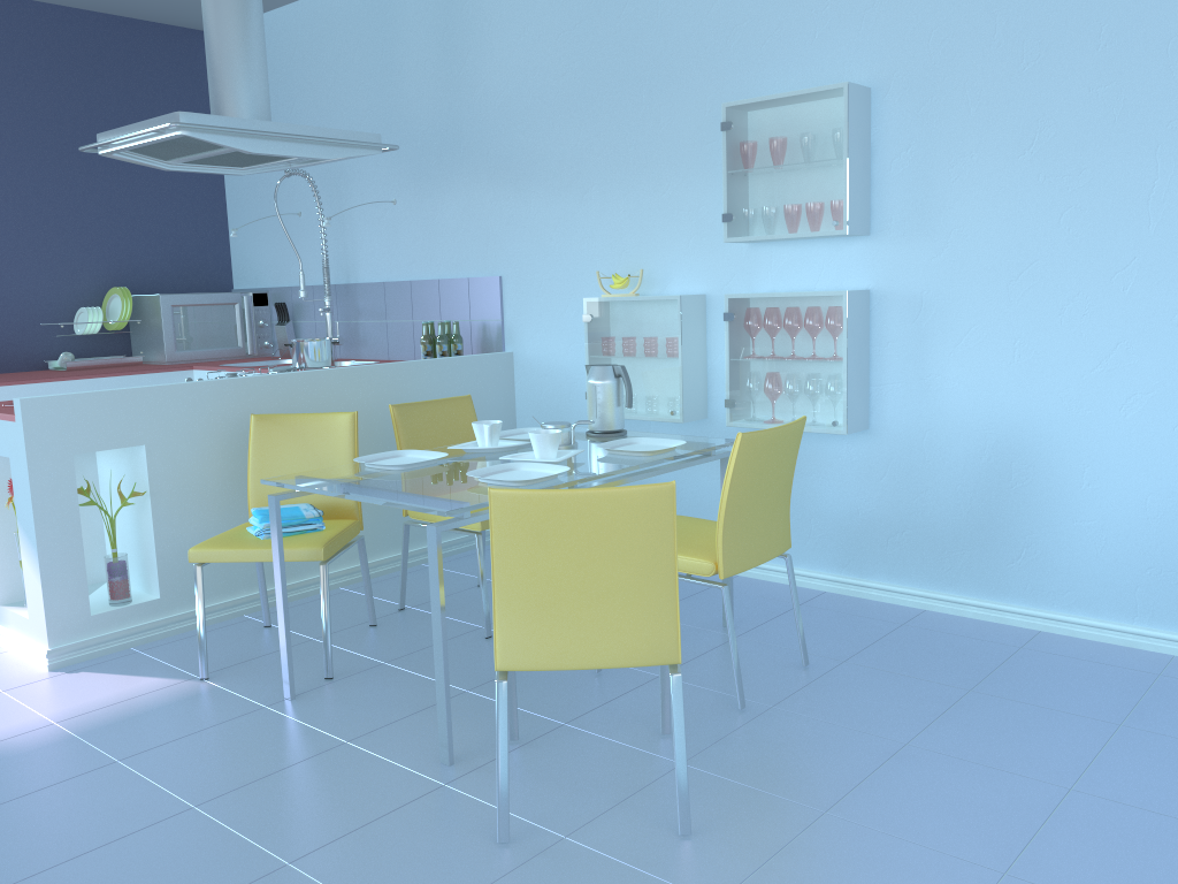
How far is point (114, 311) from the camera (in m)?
5.08
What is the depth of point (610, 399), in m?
3.19
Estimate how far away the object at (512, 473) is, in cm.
254.1
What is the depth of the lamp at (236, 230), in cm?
508.9
